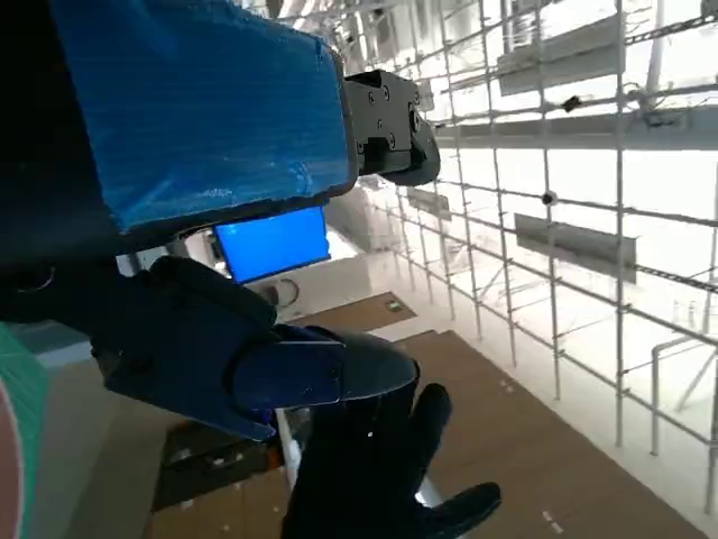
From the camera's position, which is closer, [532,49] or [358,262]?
[532,49]

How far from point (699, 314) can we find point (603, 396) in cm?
81.3

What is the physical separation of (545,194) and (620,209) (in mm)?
574

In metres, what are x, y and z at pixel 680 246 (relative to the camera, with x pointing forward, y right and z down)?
(2.205, 1.634, -0.131)

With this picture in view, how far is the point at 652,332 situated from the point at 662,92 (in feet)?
4.376

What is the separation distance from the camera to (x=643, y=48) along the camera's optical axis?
1985 mm

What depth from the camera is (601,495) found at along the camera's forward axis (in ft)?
6.858

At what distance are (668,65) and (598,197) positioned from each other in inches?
31.63

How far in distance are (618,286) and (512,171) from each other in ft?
3.676

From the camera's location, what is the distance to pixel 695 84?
183.1 cm

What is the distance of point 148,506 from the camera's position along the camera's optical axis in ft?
7.321

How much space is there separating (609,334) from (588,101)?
143.7 cm

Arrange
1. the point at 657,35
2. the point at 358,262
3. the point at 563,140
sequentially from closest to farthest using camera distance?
the point at 657,35
the point at 563,140
the point at 358,262

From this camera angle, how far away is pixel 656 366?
2.491m

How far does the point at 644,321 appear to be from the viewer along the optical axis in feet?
8.411

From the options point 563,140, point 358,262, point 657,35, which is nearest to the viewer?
point 657,35

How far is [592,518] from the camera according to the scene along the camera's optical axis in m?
1.989

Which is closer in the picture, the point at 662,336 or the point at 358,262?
the point at 662,336

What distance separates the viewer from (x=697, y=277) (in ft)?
7.149

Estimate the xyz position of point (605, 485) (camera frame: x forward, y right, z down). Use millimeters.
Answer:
(2140, 1217, 1048)

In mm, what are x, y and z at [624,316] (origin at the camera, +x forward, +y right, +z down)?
(2655, 1622, 266)

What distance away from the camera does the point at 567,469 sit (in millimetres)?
2260
